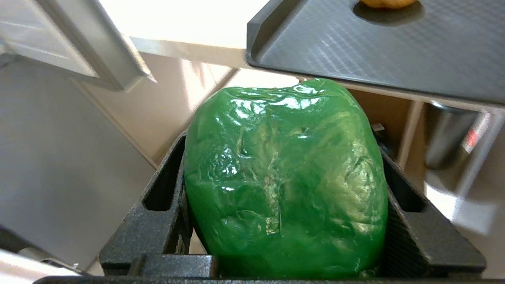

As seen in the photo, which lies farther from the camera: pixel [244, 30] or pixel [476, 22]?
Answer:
Pixel [244, 30]
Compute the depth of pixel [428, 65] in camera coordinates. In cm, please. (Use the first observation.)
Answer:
Roughly 25.7 cm
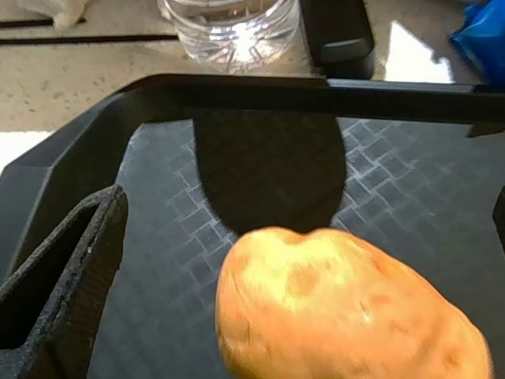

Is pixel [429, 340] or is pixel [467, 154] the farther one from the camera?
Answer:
Pixel [467, 154]
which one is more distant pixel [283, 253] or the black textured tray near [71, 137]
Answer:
The black textured tray near [71, 137]
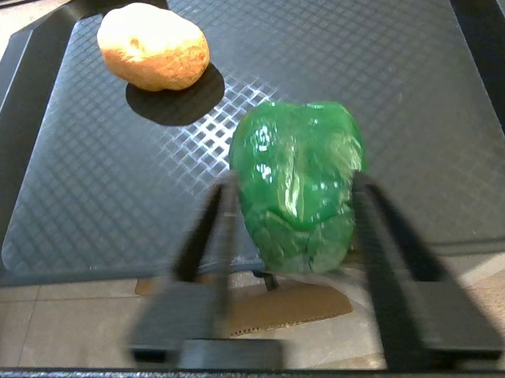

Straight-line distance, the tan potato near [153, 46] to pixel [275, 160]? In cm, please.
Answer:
Roughly 15.7 cm
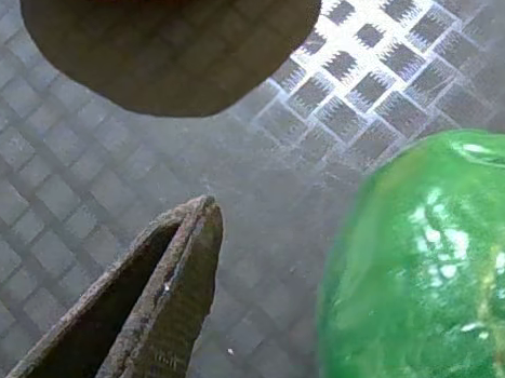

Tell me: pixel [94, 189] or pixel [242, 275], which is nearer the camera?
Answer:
Pixel [242, 275]
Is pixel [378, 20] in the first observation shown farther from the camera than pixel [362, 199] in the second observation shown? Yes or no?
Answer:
Yes
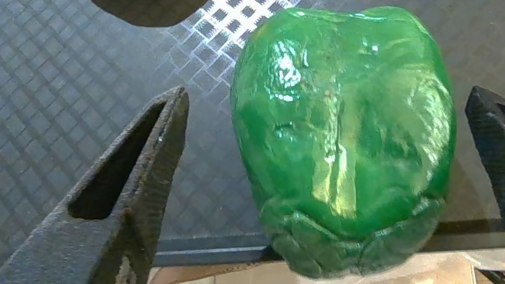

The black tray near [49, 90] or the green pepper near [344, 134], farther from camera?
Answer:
The black tray
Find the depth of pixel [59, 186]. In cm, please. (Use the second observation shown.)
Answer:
Roughly 22.8 cm
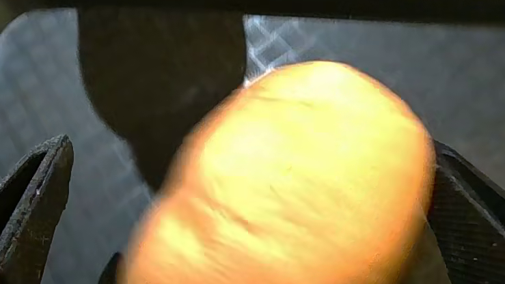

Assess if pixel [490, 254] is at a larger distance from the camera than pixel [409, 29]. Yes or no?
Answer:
No
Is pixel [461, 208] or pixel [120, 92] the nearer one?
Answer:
Pixel [461, 208]
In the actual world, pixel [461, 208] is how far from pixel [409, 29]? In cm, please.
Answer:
Roughly 10.4 cm
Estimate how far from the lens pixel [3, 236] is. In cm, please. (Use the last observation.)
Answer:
Roughly 7.9 cm
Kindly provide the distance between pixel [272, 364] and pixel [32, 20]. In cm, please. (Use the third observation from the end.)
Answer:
Roughly 13.1 cm
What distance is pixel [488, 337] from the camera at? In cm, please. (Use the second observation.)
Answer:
Roughly 18.3 cm
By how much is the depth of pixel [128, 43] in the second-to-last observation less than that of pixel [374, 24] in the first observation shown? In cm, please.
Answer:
9.1 cm
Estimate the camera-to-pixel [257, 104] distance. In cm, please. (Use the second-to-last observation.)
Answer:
Roughly 12.6 cm
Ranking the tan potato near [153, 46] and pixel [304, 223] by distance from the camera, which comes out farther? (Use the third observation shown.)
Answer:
The tan potato near [153, 46]
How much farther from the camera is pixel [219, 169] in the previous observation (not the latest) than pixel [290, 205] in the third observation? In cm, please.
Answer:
3.7 cm
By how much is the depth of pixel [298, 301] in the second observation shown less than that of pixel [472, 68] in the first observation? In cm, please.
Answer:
9.7 cm
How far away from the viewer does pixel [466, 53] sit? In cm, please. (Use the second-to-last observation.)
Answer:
Roughly 17.5 cm
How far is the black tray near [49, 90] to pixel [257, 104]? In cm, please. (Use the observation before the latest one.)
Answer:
Roughly 15.8 cm
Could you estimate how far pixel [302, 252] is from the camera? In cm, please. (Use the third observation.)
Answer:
Roughly 15.8 cm
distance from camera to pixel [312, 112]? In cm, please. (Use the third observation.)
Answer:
Roughly 18.0 cm
